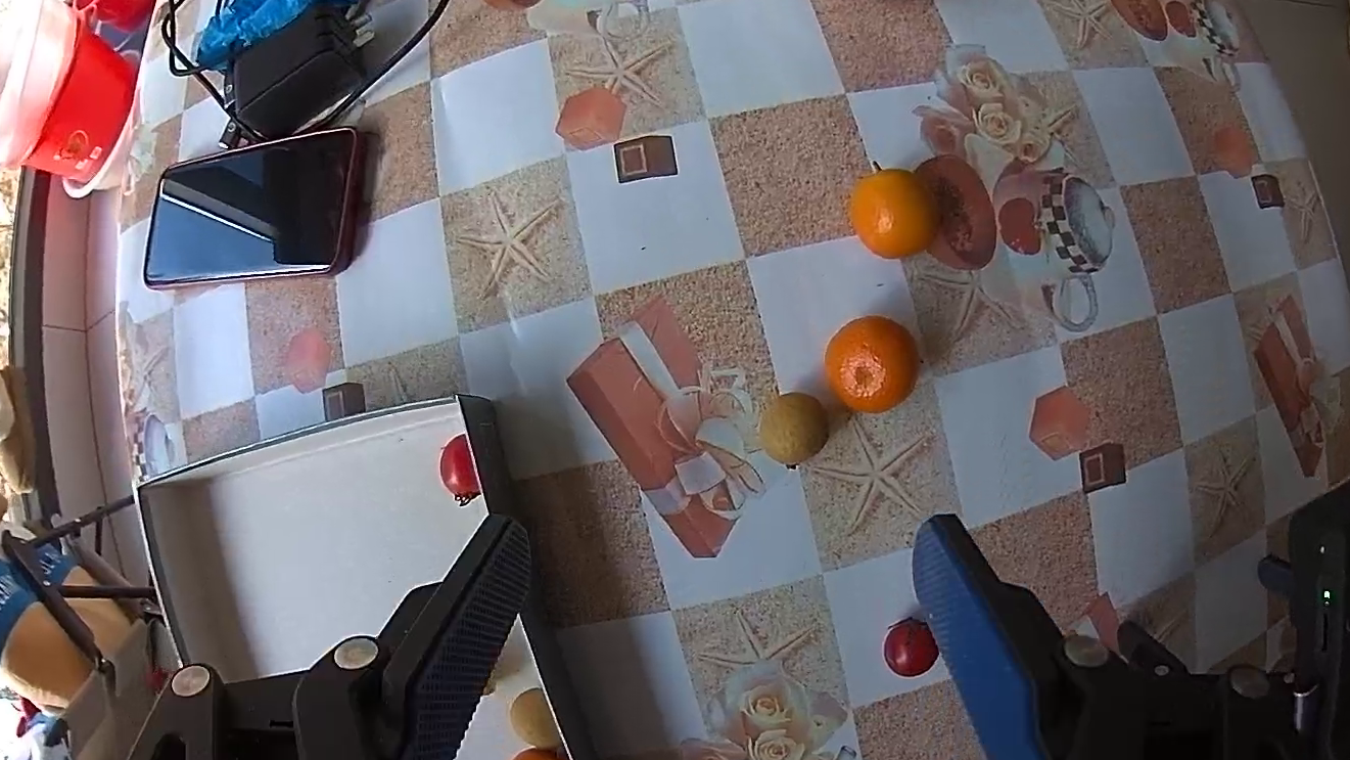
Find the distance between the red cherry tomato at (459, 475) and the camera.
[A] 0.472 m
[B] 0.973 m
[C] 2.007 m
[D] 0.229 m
[D]
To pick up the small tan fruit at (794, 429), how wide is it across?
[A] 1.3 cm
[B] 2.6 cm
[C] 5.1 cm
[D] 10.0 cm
[B]
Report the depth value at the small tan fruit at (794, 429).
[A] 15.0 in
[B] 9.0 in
[B]
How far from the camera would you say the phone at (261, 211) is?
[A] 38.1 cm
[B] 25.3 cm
[B]
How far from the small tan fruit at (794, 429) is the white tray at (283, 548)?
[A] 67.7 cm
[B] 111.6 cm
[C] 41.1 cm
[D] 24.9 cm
[D]
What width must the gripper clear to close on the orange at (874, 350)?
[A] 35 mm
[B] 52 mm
[A]
